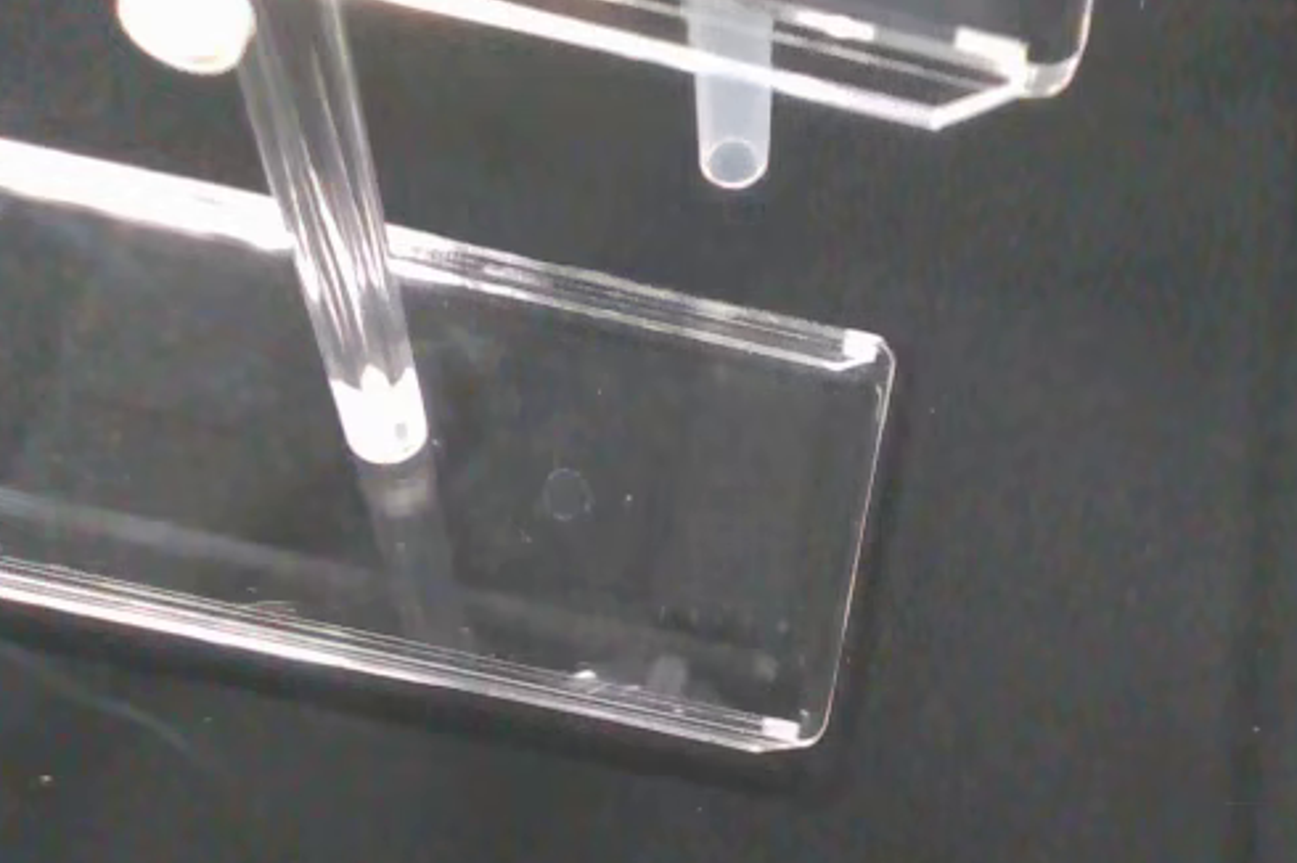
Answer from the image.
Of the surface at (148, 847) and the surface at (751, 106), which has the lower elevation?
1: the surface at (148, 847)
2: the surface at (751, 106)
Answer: 1
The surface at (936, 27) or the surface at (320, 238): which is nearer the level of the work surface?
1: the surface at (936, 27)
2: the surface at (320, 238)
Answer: 2
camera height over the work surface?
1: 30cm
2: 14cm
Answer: 1
